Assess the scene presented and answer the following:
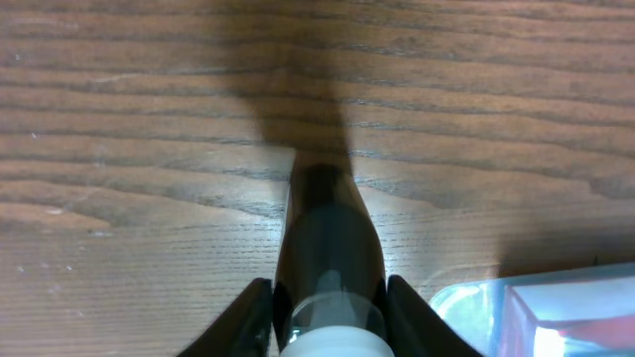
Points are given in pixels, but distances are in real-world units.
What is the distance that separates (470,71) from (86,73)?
0.539 ft

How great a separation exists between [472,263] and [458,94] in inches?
3.57

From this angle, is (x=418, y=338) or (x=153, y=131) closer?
(x=418, y=338)

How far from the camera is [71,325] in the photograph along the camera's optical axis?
0.577 ft

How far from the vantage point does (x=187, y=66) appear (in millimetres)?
135

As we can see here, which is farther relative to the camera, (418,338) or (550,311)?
(550,311)

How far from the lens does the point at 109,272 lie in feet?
0.54

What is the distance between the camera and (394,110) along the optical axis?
0.474 ft

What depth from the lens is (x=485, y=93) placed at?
0.14 meters

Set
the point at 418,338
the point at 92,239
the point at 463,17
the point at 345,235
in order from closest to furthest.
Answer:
the point at 418,338 < the point at 345,235 < the point at 463,17 < the point at 92,239

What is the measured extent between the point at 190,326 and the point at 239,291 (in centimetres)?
3.7

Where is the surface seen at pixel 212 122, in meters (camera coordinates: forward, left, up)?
(0.143, 0.047, 0.025)

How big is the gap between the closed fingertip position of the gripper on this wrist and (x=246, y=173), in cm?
7.5

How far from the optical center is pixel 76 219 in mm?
156

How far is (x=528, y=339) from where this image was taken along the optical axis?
0.15 meters

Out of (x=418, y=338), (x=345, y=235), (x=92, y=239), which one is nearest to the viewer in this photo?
(x=418, y=338)

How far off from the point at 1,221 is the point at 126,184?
6.6cm

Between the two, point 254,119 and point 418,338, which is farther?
point 254,119

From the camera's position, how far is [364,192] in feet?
0.52

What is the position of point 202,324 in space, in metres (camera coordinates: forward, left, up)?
(0.179, 0.065, -0.082)

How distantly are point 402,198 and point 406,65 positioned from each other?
62 millimetres

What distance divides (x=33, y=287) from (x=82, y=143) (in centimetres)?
8.8

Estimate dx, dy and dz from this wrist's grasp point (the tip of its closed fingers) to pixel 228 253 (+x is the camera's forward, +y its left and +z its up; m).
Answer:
(0.070, 0.046, -0.004)

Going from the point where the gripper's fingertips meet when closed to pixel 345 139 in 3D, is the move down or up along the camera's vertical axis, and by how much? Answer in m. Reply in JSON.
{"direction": "up", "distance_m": 0.052}

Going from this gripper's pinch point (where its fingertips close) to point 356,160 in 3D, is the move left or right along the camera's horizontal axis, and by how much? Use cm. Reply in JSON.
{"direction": "right", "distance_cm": 1.8}

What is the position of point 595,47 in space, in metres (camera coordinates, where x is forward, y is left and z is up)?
(0.138, -0.120, 0.057)

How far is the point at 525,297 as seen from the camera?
160mm
